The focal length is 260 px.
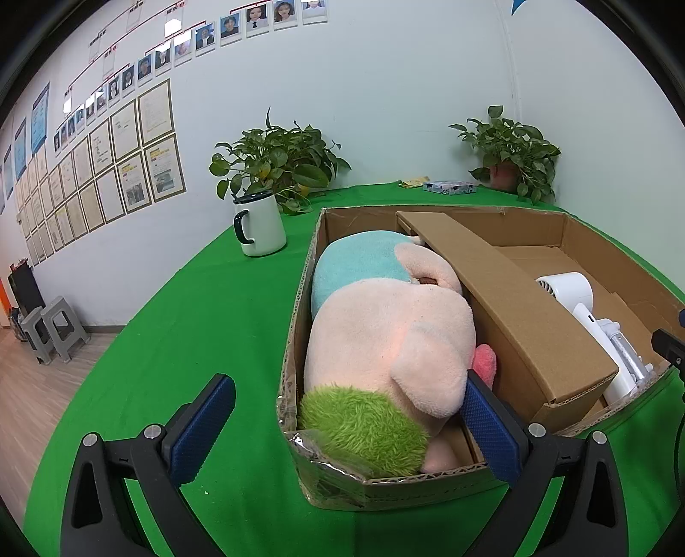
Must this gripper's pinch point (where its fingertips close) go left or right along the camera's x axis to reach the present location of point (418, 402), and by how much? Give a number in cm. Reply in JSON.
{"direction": "right", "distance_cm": 2.8}

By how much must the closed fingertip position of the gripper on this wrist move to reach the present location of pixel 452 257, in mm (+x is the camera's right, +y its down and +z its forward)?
(77, -63, 43)

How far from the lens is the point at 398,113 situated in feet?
2.862

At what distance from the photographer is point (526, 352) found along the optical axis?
0.091 metres

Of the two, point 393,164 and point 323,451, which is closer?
point 323,451

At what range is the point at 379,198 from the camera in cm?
81.0

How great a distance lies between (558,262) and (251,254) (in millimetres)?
546

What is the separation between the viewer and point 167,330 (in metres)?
0.312

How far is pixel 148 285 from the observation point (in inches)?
51.81

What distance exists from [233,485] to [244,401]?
0.080 meters

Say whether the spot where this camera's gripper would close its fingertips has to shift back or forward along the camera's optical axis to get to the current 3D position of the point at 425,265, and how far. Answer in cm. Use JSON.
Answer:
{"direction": "forward", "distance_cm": 2.3}

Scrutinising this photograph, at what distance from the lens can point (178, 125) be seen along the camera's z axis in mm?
867

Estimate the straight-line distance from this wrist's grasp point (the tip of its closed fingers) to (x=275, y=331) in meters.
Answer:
0.178

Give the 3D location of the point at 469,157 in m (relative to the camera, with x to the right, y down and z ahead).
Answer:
(0.558, -0.621, 0.947)

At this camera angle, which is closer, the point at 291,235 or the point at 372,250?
the point at 372,250

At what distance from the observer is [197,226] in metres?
1.140

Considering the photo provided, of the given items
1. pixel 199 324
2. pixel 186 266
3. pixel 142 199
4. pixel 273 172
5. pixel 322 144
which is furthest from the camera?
pixel 142 199

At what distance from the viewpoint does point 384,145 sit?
0.952 m

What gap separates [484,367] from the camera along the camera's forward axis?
0.108 meters

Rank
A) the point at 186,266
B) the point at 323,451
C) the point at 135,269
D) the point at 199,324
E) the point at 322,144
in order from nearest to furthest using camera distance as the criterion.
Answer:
the point at 323,451 < the point at 199,324 < the point at 186,266 < the point at 322,144 < the point at 135,269

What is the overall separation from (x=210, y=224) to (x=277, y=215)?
88.0 centimetres

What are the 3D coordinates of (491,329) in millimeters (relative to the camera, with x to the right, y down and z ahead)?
(75, 16, 118)

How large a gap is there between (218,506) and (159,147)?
4.787 feet

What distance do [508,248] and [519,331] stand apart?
33.1 centimetres

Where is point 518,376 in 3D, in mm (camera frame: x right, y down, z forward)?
(77, 35, 94)

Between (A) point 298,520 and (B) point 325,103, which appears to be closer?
(A) point 298,520

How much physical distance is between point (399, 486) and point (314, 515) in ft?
0.282
